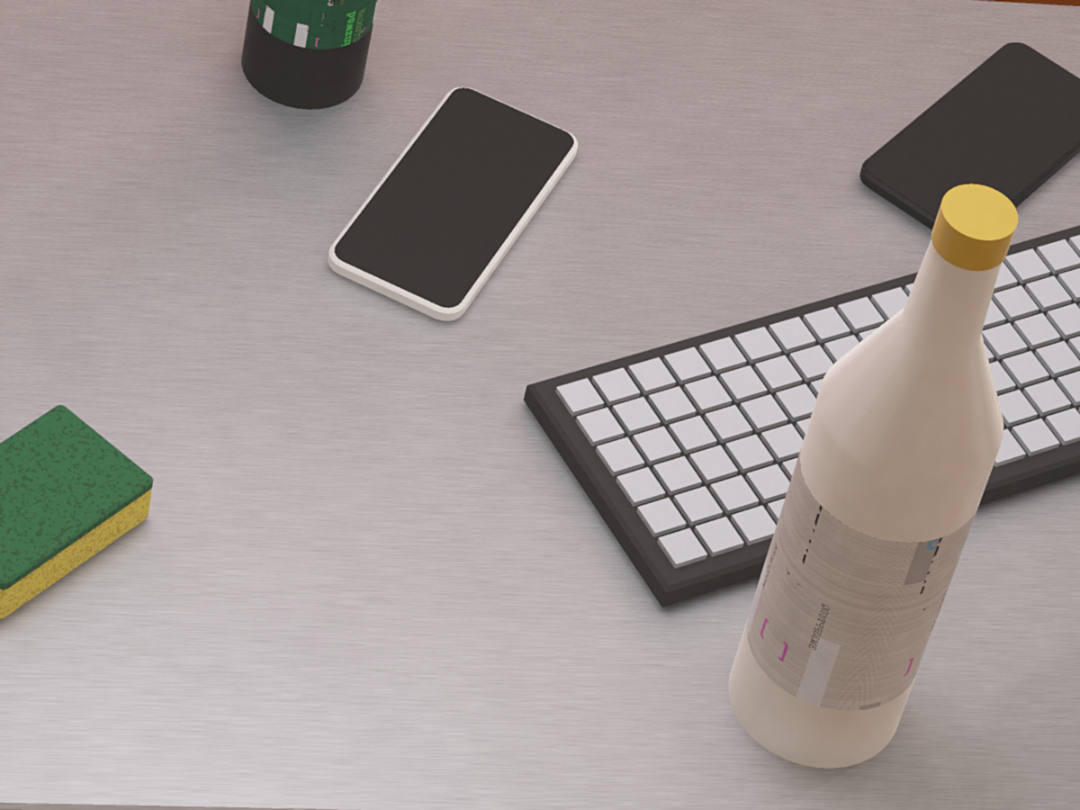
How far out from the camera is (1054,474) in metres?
1.931

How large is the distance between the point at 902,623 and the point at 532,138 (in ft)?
1.288

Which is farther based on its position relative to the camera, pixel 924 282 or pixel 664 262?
pixel 664 262

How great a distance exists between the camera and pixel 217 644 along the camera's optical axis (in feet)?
5.884

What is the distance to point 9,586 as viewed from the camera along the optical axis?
5.800 feet

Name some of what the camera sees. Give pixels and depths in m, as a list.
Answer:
- phone (983, 135): 2.078 m

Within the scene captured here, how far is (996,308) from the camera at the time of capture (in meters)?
1.985

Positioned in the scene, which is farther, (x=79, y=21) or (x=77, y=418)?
(x=79, y=21)

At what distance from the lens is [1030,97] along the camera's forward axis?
210.2cm

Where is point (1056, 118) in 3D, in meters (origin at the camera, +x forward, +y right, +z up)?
(2.095, 0.257, 0.143)

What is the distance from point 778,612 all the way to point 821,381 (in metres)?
0.206

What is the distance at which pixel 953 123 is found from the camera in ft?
6.824

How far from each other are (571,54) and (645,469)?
11.30 inches

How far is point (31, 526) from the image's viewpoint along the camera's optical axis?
1786 millimetres

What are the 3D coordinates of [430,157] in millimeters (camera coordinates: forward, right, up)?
(2003, -52, 117)

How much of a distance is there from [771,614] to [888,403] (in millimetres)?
141

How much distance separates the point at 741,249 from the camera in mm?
2007

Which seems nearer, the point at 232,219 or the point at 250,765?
the point at 250,765
